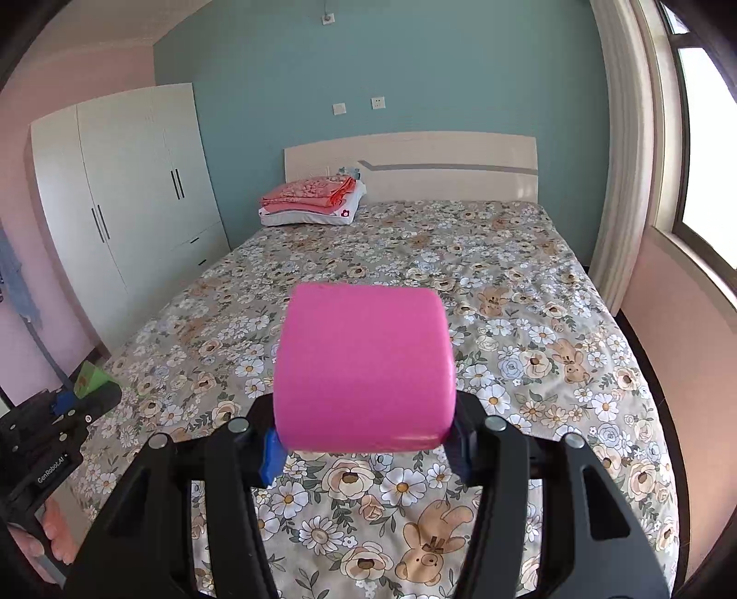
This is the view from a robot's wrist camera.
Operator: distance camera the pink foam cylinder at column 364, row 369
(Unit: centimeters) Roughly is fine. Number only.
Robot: 8
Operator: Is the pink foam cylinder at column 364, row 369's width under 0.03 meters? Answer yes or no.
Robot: No
